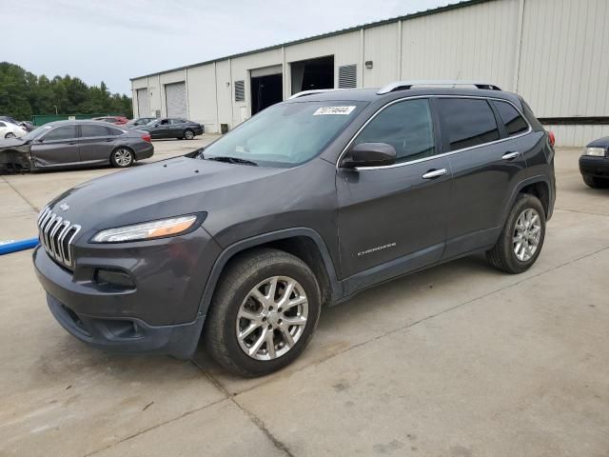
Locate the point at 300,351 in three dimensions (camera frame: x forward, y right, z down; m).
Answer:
(3.14, -0.03, 0.78)

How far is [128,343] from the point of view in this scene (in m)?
2.68

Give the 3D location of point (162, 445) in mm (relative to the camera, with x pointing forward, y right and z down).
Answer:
(2443, -699, 1064)

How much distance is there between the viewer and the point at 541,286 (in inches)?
174

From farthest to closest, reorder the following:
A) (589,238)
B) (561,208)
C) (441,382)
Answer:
1. (561,208)
2. (589,238)
3. (441,382)

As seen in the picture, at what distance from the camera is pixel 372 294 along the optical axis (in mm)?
4285

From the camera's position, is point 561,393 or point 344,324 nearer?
point 561,393

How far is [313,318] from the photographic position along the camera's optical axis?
3143 millimetres

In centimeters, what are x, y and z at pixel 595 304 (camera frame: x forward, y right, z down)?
(402, 235, 61)

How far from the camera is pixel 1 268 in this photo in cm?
530

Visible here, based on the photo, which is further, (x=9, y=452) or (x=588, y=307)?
(x=588, y=307)

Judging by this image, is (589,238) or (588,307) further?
(589,238)

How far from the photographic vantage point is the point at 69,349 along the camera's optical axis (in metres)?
3.43

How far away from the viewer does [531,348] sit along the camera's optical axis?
3307 mm

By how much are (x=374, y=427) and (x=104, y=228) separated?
176 centimetres

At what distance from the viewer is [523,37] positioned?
17.2 metres

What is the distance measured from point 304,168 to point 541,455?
1997mm

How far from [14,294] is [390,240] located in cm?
344

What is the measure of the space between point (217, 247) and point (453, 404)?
1545 mm

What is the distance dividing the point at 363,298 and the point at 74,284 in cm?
232

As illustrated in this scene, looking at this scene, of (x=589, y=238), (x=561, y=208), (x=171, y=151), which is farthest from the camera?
(x=171, y=151)

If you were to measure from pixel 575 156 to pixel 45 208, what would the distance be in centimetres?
1489

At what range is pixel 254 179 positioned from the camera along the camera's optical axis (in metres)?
2.99
